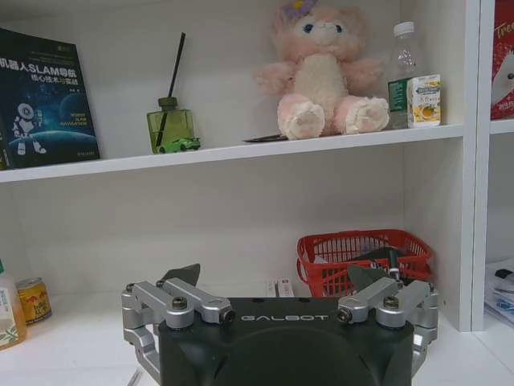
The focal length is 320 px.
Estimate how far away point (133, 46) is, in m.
0.686
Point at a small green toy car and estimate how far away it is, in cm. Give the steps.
Position in the image: (181, 145)
Edges: (159, 148), (200, 142)
Size in the image = √((200 - 159)² + (148 - 142)²) = 41 px
Physical size ≈ 7.7 cm
Distance from the camera = focal length · physical size / size in the image = 320 · 7.7 / 41 = 60.1 cm
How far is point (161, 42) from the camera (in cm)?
68.1
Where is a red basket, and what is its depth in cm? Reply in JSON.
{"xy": [327, 279], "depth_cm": 57.5}
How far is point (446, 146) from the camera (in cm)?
51.3
